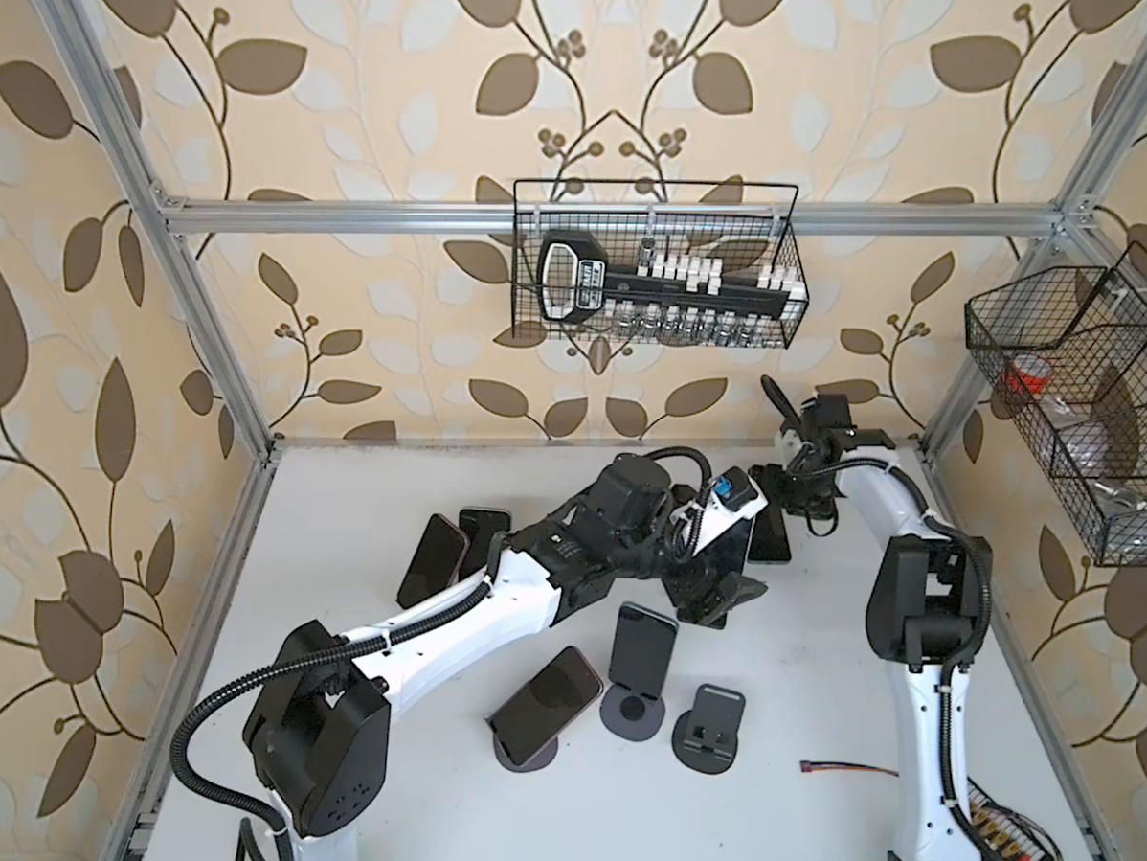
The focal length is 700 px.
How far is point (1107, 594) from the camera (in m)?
0.887
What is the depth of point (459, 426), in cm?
125.0
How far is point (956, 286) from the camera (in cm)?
102.4
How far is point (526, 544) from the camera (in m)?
0.609
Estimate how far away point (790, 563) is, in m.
1.066
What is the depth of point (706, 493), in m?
0.657
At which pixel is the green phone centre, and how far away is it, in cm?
(648, 639), 79.4 cm
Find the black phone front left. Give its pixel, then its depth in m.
(532, 715), 0.854 m
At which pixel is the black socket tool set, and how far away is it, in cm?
(577, 283), 86.2 cm
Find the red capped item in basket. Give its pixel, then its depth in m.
(1027, 373), 0.888 m
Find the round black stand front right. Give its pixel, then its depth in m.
(693, 737), 0.845 m
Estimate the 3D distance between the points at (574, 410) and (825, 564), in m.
0.477
